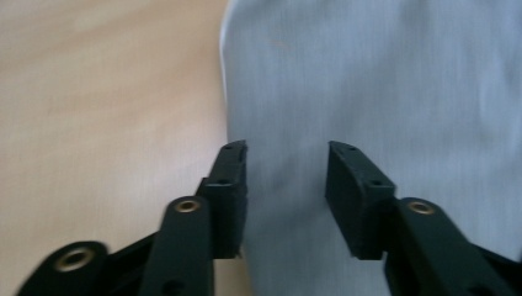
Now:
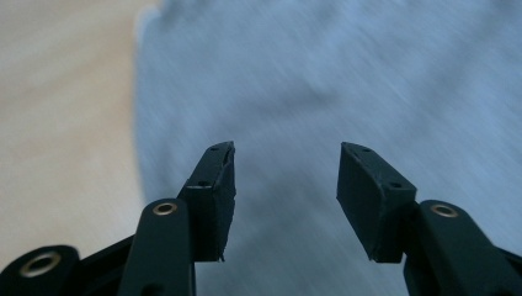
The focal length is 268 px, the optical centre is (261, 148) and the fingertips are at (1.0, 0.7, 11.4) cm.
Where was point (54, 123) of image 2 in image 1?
[100, 75]
